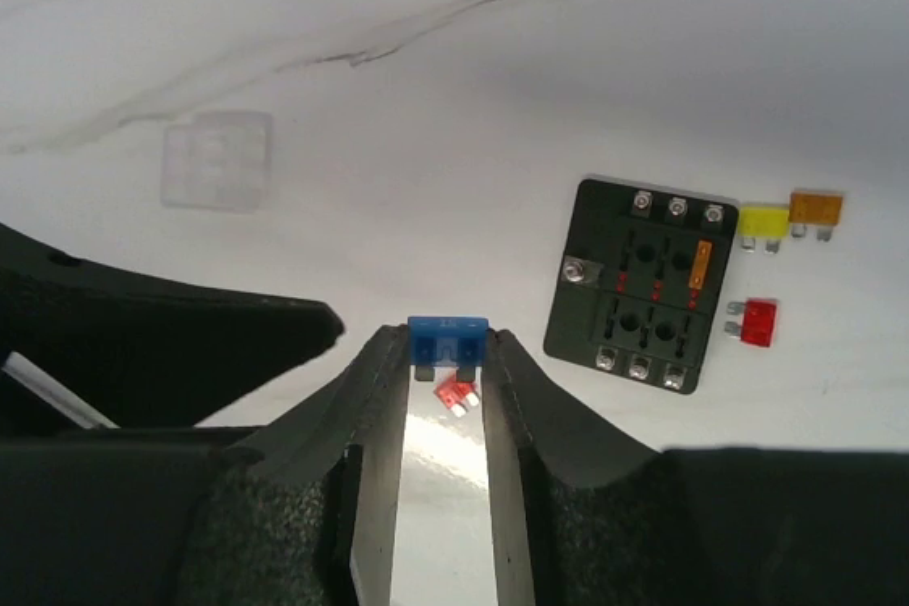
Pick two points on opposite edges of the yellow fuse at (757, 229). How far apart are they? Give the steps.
Real span ≈ 1.9 cm
Edge pixels: (738, 229), (786, 229)
Span in the image = 786 - 738 = 48 px
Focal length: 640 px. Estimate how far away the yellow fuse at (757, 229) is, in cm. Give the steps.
Depth = focal length * real span / span in the image = 640 * 1.9 / 48 = 25.3 cm
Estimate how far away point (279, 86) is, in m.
0.36
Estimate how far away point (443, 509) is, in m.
0.33
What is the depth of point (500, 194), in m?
0.31
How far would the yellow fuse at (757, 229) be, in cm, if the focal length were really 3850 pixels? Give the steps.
Depth = focal length * real span / span in the image = 3850 * 1.9 / 48 = 152.4 cm
